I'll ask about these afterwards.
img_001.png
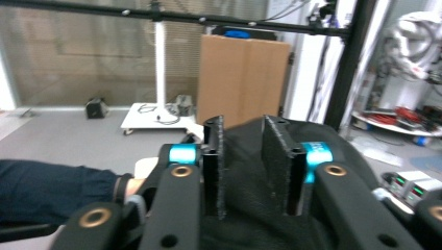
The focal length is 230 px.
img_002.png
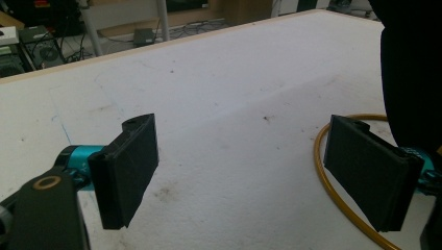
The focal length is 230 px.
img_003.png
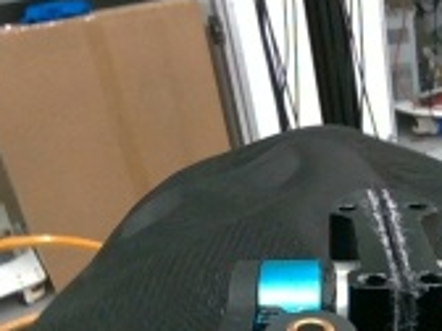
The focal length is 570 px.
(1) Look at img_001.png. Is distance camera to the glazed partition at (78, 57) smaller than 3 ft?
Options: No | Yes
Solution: No
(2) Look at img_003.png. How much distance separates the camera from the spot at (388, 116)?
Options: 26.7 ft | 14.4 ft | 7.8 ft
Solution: 7.8 ft
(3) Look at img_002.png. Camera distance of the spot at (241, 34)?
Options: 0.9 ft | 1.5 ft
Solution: 1.5 ft
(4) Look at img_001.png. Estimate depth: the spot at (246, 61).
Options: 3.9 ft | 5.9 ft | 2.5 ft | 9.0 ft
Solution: 5.9 ft
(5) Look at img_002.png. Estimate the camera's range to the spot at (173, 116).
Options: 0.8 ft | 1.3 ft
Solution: 0.8 ft
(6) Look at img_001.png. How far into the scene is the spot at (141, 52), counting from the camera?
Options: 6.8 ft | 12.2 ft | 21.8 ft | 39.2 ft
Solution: 6.8 ft
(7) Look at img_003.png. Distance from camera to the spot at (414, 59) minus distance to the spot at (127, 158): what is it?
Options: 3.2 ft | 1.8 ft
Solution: 3.2 ft
